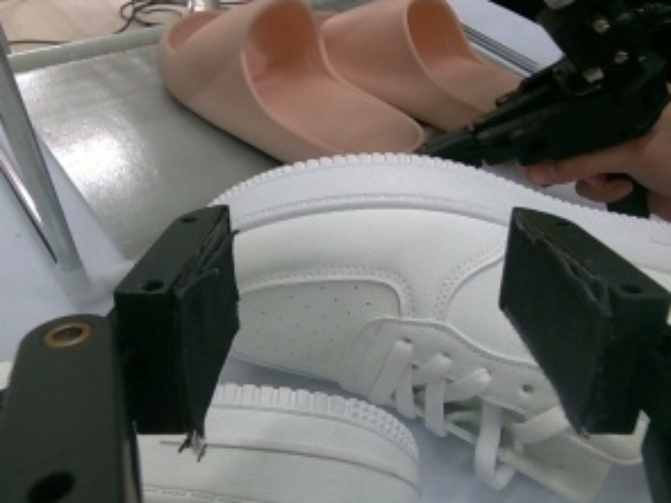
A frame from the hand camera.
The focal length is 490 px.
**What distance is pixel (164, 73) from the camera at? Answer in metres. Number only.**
0.379

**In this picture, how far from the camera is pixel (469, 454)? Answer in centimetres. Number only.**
22.9

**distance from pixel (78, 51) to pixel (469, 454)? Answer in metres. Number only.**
0.434

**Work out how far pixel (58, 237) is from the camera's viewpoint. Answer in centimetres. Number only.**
22.7

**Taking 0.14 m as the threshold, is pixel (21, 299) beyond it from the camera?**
yes

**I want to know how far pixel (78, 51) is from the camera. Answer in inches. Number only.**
16.6

